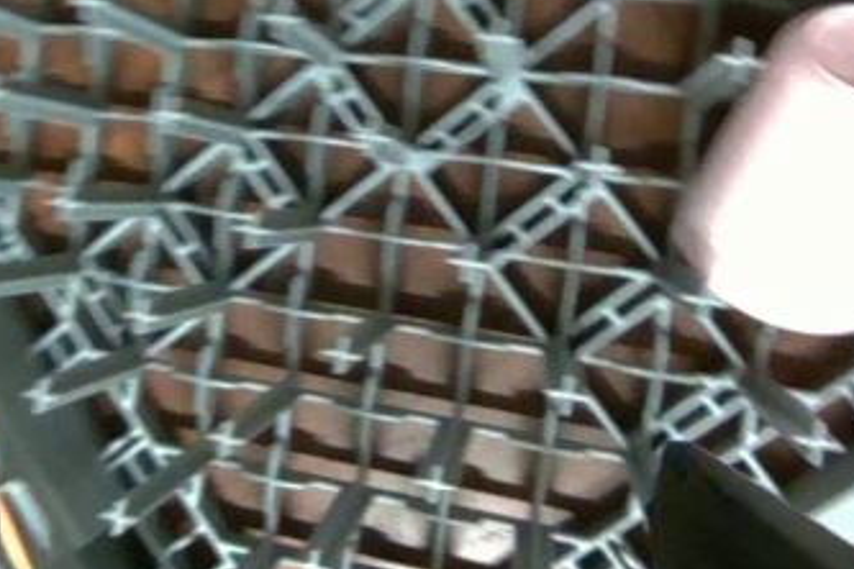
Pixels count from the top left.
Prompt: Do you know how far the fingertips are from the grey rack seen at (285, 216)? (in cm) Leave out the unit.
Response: 27.5

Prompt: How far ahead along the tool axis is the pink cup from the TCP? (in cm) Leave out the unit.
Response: 15.5

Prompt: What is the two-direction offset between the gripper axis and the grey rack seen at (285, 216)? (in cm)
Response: left by 2.1 and down by 8.3

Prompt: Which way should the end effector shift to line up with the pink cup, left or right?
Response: right

